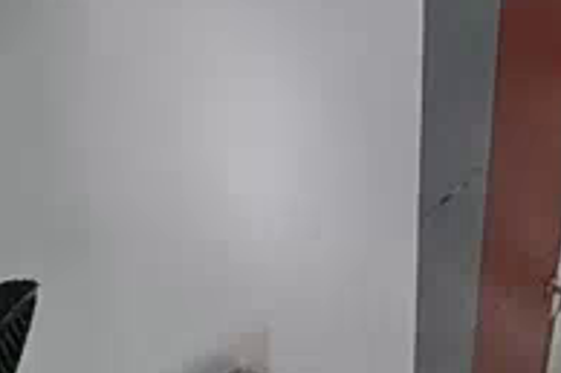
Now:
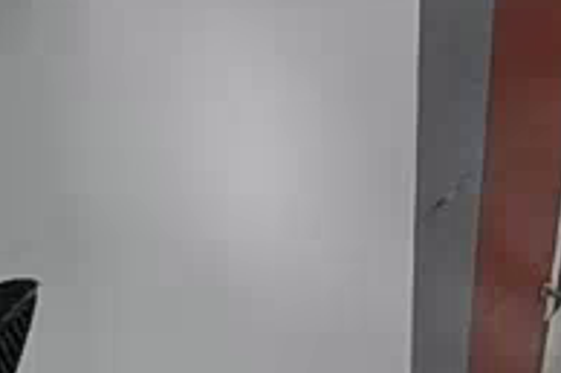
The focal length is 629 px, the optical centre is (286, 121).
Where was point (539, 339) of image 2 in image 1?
[545, 337]
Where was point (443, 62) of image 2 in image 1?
[449, 59]
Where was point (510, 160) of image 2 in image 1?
[516, 158]
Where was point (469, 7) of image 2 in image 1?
[475, 4]
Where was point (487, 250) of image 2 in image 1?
[492, 248]
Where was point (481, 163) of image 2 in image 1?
[487, 161]
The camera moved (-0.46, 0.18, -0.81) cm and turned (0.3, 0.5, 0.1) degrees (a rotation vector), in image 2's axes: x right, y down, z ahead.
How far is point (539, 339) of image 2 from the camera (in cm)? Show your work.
Match in image 1: (545, 337)
Lens distortion: small
Corrected for the turn = (545, 337) rotated by (-0.3, -0.5, -0.1) degrees = (539, 339)
Shift in x = 539 - 539 = 0 px, too small to triangulate
Estimated depth ≈ 358.1 cm
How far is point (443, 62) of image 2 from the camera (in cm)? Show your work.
Match in image 1: (449, 59)
Lens distortion: small
Corrected for the turn = (449, 59) rotated by (-0.3, -0.5, -0.1) degrees = (443, 62)
Shift in x = 443 - 443 = 0 px, too small to triangulate
Estimated depth ≈ 202.8 cm
